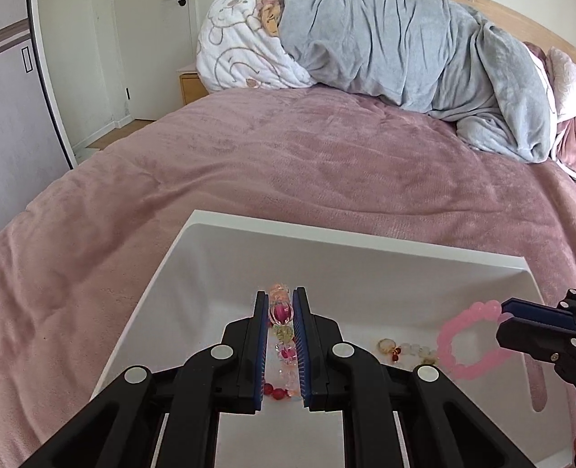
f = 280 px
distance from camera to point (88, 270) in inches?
That's 9.8 in.
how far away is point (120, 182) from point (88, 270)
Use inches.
Around 5.9 in, point to point.
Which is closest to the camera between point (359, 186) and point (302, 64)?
Point (359, 186), it seems.
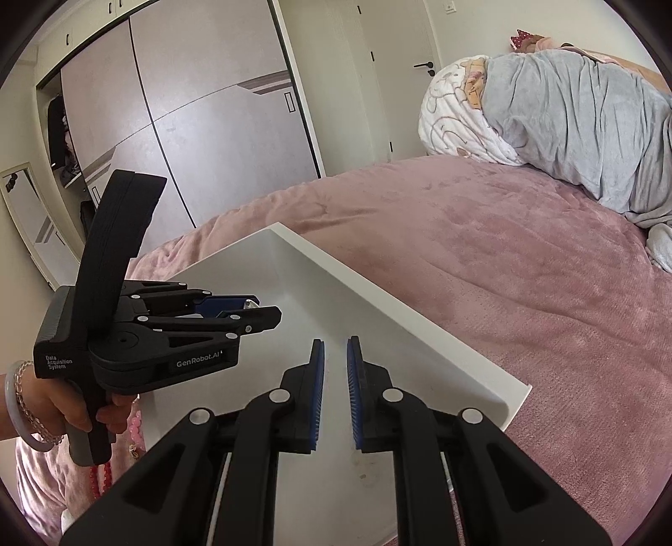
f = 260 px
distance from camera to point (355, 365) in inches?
That's 3.9 in.
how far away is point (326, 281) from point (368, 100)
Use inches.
Around 97.1 in, point to point.
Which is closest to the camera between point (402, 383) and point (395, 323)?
Point (395, 323), it seems.
